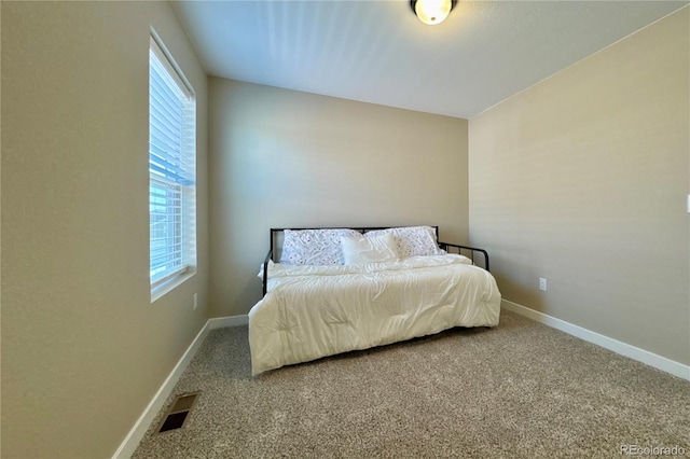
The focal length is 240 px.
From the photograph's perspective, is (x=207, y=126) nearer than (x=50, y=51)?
No

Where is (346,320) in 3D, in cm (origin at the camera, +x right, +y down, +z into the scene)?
(1, 62, 167)

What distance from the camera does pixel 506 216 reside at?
2.62m

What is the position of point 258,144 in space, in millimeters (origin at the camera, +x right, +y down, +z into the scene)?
(-839, -818, 2357)

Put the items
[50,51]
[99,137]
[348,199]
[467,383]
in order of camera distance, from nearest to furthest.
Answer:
[50,51] → [99,137] → [467,383] → [348,199]

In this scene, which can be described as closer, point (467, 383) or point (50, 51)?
point (50, 51)

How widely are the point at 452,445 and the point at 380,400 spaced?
1.23 ft

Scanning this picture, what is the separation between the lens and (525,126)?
238cm

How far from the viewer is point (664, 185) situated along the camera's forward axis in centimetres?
156

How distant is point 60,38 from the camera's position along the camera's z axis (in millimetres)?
726

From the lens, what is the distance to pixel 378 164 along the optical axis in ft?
9.05

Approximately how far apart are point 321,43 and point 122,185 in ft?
5.24

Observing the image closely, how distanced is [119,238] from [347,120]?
2.25m

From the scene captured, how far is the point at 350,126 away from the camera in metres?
2.64

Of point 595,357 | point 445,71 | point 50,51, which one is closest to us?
point 50,51

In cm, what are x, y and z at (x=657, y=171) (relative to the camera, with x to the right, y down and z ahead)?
(203, -38, 159)

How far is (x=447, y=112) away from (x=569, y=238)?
6.04 feet

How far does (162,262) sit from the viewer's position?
4.86 feet

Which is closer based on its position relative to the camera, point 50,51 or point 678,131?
point 50,51

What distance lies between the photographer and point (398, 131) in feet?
9.30

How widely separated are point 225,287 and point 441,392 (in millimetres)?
1925

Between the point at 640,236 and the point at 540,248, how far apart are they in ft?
2.17

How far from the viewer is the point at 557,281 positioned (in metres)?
2.16
